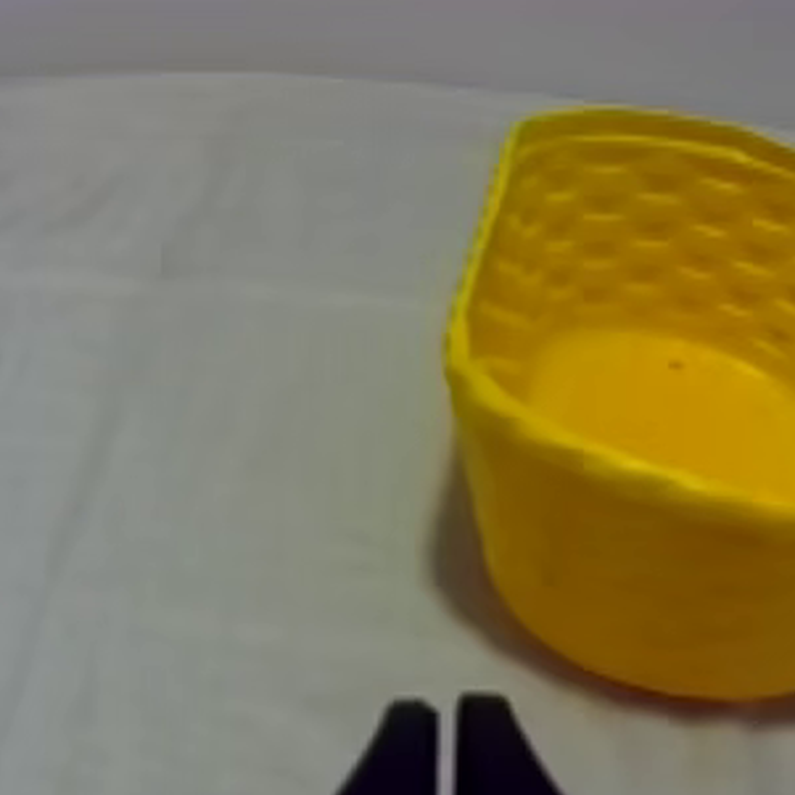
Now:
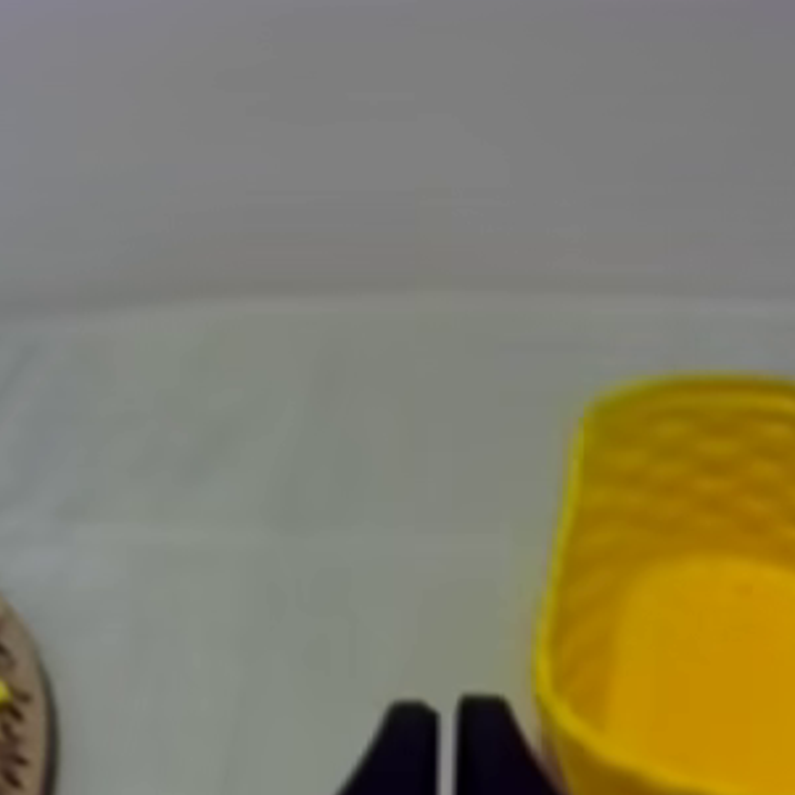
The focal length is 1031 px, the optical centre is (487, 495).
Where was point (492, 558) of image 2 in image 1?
[393, 314]
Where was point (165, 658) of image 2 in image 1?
[10, 397]
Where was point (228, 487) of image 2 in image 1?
[103, 237]
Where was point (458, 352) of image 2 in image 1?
[366, 133]
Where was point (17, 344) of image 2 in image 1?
out of view
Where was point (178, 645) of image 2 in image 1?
[27, 384]
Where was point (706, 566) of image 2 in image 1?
[634, 341]
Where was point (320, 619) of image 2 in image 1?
[193, 362]
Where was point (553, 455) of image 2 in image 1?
[465, 228]
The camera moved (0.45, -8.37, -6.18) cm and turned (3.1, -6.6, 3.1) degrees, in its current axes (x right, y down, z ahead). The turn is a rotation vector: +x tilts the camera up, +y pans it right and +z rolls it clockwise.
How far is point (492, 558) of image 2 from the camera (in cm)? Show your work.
Same point in image 1: (393, 314)
Lens distortion: small
Without the rotation = (393, 314) rotated by (-3.1, 6.6, -3.1) degrees = (504, 374)
Parallax in y = 374 - 558 = -184 px
Pixels from centre = 374 - 495 = -121 px
Depth = (focal length * move down - pixels from centre * move ahead) / parallax = (1031 * (-8.37) - (-121) * (-6.18)) / (-184) = (-8629.47 - 747.78) / (-184) = -9377.25 / (-184) = 51.0 cm
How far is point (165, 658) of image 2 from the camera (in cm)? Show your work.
Same point in image 1: (10, 397)
Lens distortion: too large to triangulate
Estimated depth ≈ 45.0 cm
